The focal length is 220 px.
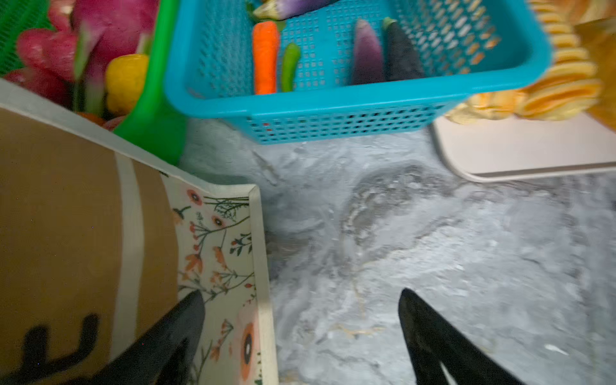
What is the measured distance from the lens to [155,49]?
0.17 m

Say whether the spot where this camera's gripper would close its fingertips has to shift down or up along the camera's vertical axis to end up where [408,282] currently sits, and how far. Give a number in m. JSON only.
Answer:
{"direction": "down", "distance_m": 0.035}

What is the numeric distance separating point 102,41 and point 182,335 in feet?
0.93

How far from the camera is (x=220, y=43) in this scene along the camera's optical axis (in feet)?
0.71

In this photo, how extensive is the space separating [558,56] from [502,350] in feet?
0.87

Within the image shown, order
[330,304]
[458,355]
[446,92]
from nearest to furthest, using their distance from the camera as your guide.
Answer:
[458,355]
[446,92]
[330,304]

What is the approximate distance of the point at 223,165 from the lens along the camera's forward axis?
0.808 feet

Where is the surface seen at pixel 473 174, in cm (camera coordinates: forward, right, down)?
(21.9, 17.4, -0.5)

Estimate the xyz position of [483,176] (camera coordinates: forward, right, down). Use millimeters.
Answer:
(216, 183, -3)

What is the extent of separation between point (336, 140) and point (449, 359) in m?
0.20

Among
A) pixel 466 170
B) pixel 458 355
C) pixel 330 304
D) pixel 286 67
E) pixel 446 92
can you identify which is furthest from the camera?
pixel 286 67

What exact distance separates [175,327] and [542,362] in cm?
26.1

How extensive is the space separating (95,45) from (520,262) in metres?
0.45

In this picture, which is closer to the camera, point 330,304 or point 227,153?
point 330,304

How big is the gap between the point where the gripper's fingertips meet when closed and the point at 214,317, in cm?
7.6

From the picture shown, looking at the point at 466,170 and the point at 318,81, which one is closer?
the point at 466,170

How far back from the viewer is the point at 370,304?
0.19 m

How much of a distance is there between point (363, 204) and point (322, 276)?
0.08 metres

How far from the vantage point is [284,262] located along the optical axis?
206 millimetres

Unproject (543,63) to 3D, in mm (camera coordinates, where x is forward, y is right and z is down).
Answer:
(136, 153, -69)

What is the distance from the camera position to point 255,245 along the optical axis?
200 mm

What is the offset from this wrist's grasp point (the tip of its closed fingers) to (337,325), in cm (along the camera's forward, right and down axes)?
(9.1, 3.1, 6.6)

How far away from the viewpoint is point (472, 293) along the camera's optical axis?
7.31 inches

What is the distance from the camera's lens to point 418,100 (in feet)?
0.44

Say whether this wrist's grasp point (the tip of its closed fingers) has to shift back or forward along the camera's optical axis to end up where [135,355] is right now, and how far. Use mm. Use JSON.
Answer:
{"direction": "back", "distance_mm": 32}

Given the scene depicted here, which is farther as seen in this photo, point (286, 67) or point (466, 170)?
point (286, 67)

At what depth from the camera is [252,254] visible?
0.20m
